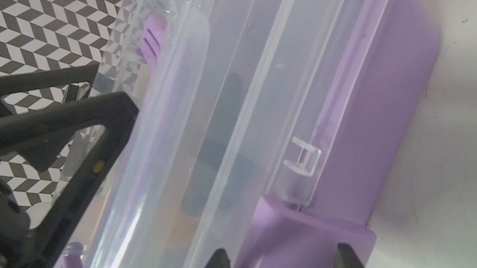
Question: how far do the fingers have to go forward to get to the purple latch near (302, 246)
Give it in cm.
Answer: 0.6cm

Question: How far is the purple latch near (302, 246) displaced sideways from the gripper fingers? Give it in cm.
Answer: 1.4cm to the right

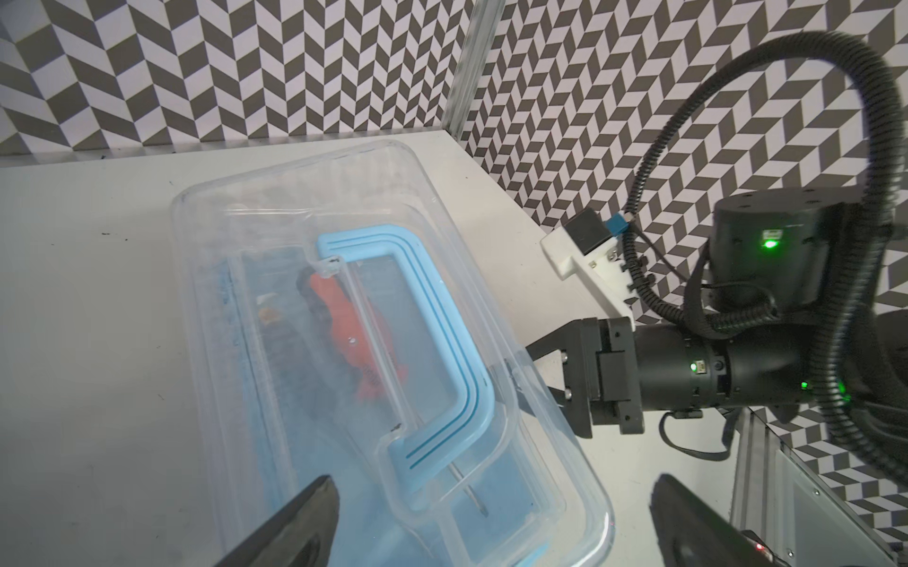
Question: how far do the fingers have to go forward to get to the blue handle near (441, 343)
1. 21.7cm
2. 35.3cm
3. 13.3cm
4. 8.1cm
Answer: 4.

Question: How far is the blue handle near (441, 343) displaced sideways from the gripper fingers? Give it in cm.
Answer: 1.5cm to the left

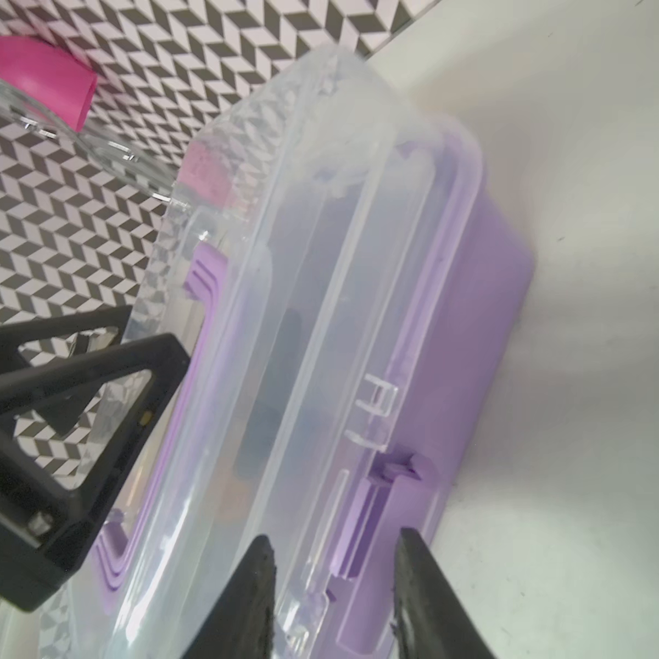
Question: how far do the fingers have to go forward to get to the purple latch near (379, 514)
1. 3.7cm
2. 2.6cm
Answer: 2.

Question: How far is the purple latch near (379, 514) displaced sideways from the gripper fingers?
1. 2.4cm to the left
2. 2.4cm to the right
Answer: 2.

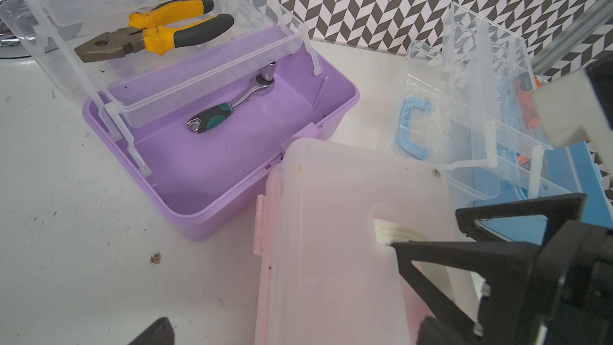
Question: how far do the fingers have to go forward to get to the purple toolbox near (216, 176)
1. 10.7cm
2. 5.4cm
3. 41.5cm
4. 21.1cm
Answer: 4.

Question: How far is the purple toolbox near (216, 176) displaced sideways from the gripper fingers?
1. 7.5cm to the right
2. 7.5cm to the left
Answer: 2.

